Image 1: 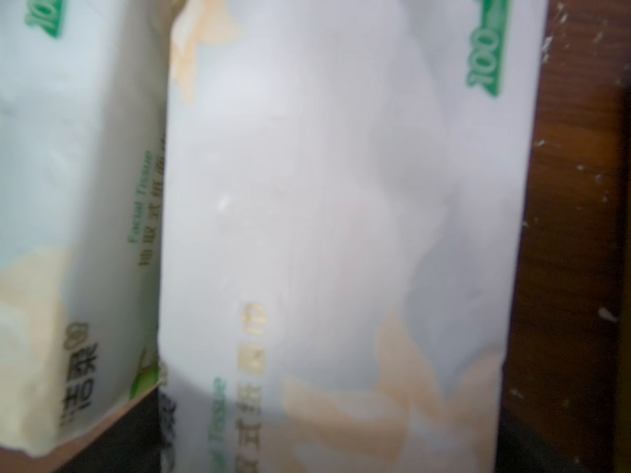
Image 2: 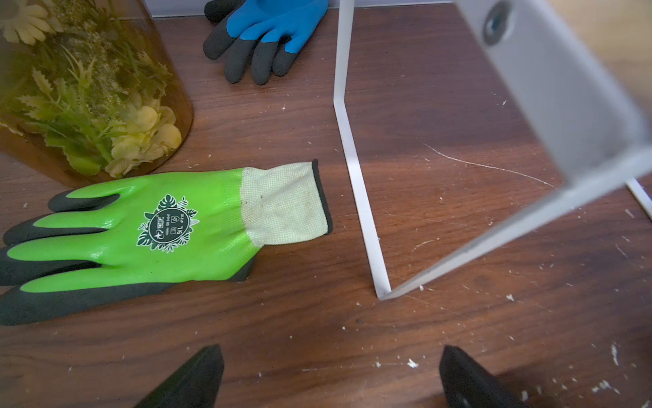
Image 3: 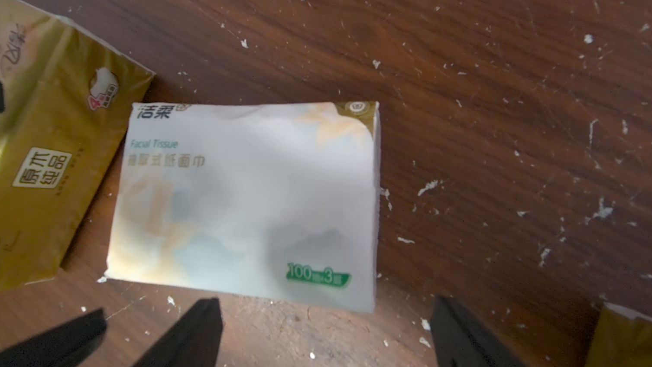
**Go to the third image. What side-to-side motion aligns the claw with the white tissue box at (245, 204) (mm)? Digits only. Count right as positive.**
-37

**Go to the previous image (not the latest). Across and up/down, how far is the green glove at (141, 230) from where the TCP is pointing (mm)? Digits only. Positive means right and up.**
-139, 3

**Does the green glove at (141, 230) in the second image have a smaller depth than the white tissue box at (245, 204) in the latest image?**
no

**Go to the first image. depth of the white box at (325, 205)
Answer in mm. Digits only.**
58

